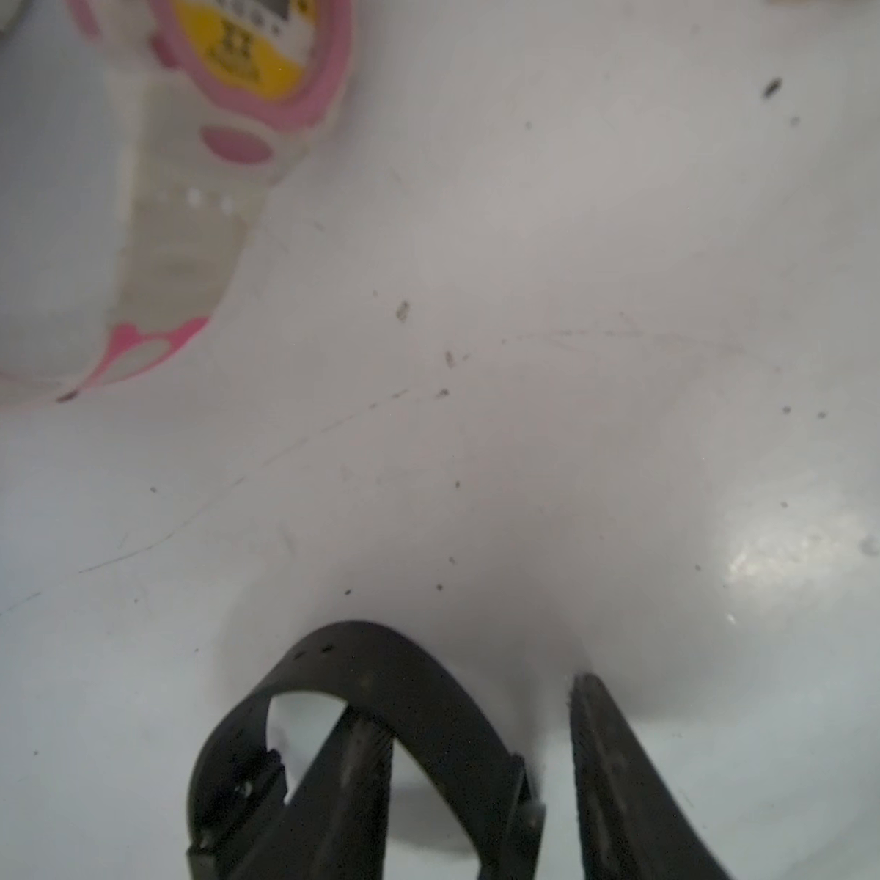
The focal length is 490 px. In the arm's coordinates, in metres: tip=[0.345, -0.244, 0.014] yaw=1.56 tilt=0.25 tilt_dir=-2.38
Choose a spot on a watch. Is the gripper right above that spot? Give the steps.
Watch: at (361, 655)
Going straight down, the gripper lands at: (498, 694)
Error right in the picture ≈ -0.025 m
Error up in the picture ≈ 0.011 m
Picture right, in the arm's axes = (cos(yaw), sin(yaw)) = (cos(1.56), sin(1.56)) = (0.011, 1.000)
Picture up, in the arm's axes = (-sin(yaw), cos(yaw)) = (-1.000, 0.011)
Move = error right * picture right + error up * picture up = -0.025 * (0.011, 1.000) + 0.011 * (-1.000, 0.011) = (-0.011, -0.025) m
Target = tip + move = (0.345, -0.244) + (-0.011, -0.025) = (0.334, -0.269) m
Distance to move = sqrt((-0.011)^2 + (-0.025)^2) = 0.027 m
Lined up (within 0.02 m)? 0.027 >= 0.02, so no
